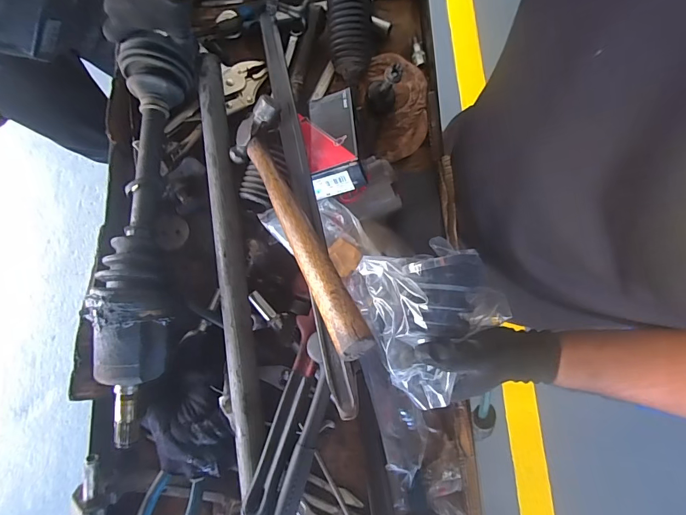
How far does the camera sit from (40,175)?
4.982ft

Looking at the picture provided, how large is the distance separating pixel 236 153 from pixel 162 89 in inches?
5.19

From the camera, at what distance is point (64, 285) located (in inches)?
55.47

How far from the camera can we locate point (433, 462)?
46.9 centimetres

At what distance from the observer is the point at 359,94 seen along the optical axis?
1.865 ft

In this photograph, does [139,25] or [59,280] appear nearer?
[139,25]

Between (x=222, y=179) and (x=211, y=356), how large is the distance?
225 millimetres

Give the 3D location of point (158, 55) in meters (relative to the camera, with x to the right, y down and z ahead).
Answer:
(-0.234, -0.256, 0.493)

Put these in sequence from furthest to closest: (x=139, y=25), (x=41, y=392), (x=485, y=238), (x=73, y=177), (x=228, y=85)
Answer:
(x=73, y=177)
(x=41, y=392)
(x=228, y=85)
(x=139, y=25)
(x=485, y=238)

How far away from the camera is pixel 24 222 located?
4.828ft

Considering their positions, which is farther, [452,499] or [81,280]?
[81,280]

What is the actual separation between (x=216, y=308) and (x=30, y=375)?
1.314 metres

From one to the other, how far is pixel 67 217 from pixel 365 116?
1393 mm

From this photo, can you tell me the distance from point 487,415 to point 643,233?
40.0 centimetres

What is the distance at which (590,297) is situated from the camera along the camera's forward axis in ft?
1.137

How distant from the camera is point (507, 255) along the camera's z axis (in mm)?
382

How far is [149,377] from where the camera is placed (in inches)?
18.31

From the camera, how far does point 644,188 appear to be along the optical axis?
0.722 ft

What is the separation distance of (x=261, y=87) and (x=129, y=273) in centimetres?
32.6

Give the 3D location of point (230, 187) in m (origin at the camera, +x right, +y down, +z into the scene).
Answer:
(-0.143, -0.089, 0.494)

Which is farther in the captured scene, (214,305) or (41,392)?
(41,392)

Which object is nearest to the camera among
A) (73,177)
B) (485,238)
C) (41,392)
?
(485,238)

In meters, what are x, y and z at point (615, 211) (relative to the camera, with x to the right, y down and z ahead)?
(0.172, -0.029, 0.246)
